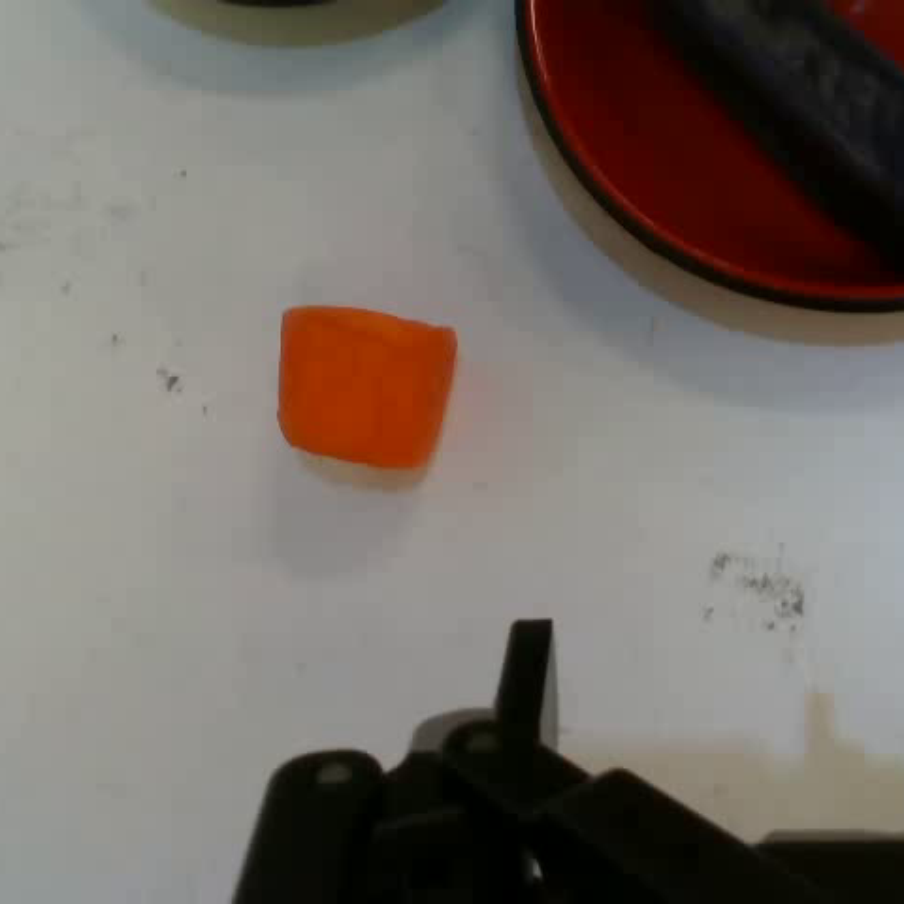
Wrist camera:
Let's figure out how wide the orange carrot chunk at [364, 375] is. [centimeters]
Probably around 5.5 centimeters.
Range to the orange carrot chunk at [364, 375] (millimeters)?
Depth: 375 millimeters.
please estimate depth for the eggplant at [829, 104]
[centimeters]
Looks like 37.4 centimeters.
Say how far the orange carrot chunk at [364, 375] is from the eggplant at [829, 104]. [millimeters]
Close to 176 millimeters.
